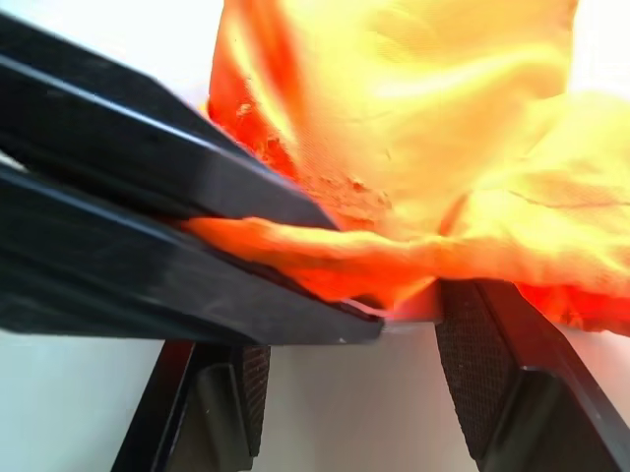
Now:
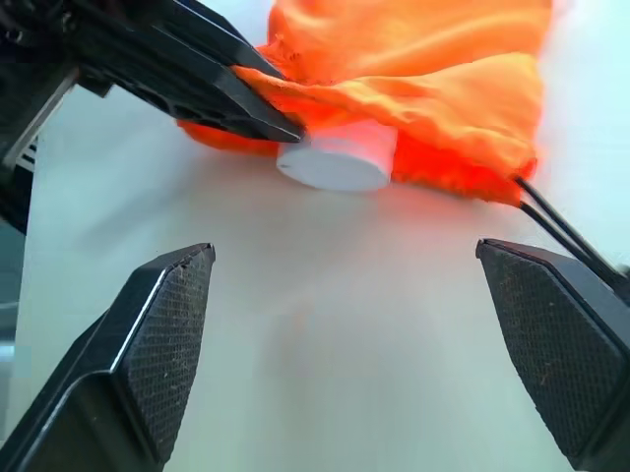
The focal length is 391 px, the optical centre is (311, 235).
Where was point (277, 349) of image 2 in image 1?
out of view
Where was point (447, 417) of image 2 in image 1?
out of view
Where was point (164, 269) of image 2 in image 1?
on the gripper
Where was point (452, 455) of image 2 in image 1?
out of view
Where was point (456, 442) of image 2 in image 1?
out of view
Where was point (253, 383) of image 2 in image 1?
out of view
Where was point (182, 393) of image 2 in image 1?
on the gripper
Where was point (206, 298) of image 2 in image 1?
on the gripper
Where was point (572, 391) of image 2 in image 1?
on the gripper
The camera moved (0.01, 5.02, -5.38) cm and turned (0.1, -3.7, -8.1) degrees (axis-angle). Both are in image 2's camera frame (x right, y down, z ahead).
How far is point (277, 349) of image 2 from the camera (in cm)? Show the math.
Match in image 1: out of view, so can't triangulate
Depth ≈ 12.0 cm
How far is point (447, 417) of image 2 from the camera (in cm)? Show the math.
Match in image 1: out of view, so can't triangulate
Depth ≈ 10.1 cm
